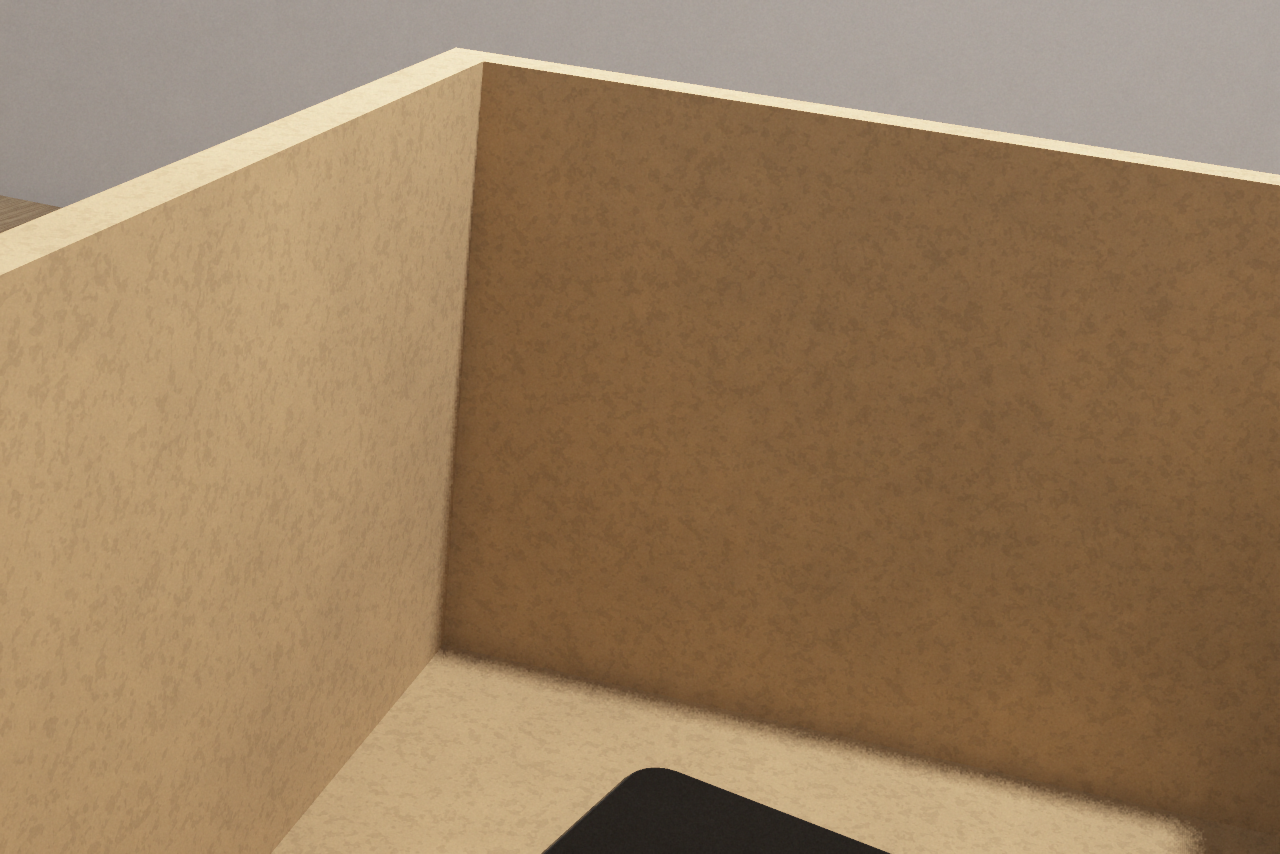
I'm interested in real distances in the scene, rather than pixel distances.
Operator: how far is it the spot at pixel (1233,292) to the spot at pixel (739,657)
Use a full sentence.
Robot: A straight line from the spot at pixel (1233,292) to the spot at pixel (739,657) would be 0.162 meters long.
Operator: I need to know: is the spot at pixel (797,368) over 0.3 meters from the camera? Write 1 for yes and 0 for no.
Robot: 1
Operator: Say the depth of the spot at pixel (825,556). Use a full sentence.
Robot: From the viewpoint of this photo, the spot at pixel (825,556) is 0.481 meters away.
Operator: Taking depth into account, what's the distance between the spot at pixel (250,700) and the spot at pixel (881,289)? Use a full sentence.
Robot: The straight-line distance between the spot at pixel (250,700) and the spot at pixel (881,289) is 0.181 meters.
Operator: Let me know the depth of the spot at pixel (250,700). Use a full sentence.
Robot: Measured from the camera, the spot at pixel (250,700) is 0.395 meters away.
